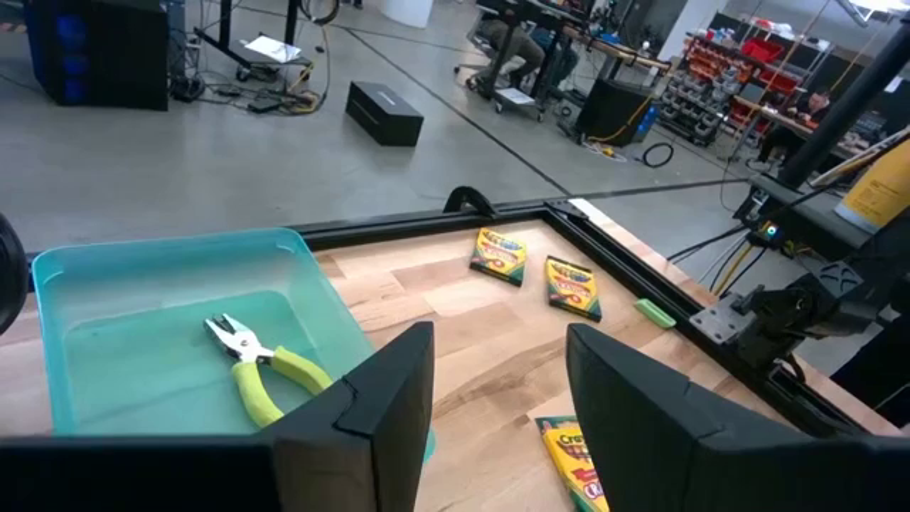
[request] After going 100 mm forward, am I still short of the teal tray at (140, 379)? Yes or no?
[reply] Yes.
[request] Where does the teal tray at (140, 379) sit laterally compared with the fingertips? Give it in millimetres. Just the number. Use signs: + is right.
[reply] -243
